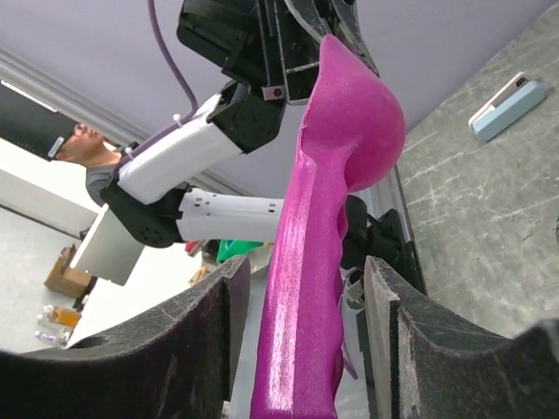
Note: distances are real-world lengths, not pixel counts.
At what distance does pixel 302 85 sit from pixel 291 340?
0.223m

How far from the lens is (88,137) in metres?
1.038

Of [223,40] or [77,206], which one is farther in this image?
[77,206]

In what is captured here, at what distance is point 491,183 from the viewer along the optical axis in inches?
21.09

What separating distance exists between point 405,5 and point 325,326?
0.677m

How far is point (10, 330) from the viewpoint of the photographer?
9.435 feet

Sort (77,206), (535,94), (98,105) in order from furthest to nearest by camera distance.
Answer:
(77,206)
(98,105)
(535,94)

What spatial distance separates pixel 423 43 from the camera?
68.5 cm

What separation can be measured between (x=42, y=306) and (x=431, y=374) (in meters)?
3.461

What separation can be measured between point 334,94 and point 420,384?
0.446 ft

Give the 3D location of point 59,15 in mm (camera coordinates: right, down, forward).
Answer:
(-356, -317, 714)

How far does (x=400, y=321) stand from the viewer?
0.083 m

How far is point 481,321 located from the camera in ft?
1.478

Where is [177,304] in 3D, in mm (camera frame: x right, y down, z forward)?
(-24, 22, 100)

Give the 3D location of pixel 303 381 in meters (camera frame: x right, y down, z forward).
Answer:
(0.006, 0.041, 0.097)

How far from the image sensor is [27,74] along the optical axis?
2.516 ft

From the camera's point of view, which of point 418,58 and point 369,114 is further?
point 418,58

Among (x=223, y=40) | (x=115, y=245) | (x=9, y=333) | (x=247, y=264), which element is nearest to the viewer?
(x=247, y=264)

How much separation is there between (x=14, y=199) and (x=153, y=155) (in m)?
3.171

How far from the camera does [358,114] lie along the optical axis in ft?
0.572

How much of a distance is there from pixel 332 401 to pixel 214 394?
29 millimetres

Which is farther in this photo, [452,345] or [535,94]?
[535,94]

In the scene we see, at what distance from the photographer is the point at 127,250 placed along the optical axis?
43.37 inches
